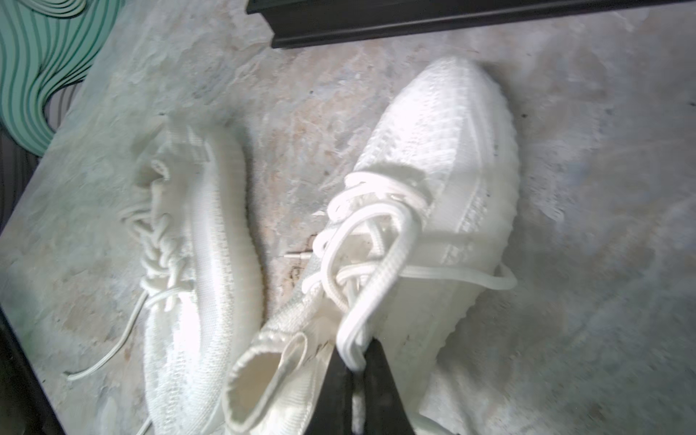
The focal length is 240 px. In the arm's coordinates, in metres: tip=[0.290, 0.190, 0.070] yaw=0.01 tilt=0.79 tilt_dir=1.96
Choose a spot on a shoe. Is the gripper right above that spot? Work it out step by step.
Shoe: pixel (440, 153)
Where the gripper would land: (393, 326)
Gap right in the image ≈ 0.038 m
Gap up in the image ≈ 0.088 m
Image right, in the arm's axes = (cos(yaw), sin(yaw)) = (cos(0.01), sin(0.01)) = (1.000, 0.010)
Image up, in the arm's axes = (-sin(yaw), cos(yaw)) = (-0.010, 1.000)
Move = gap right * image right + gap up * image up = 0.038 * (1.000, 0.010) + 0.088 * (-0.010, 1.000) = (0.037, 0.088) m
Goal = tip + move = (0.290, 0.190) + (0.037, 0.088) = (0.327, 0.278) m
Length of the move = sqrt(0.037^2 + 0.088^2) = 0.095 m
Lined up (within 0.02 m)? 0.095 >= 0.02, so no
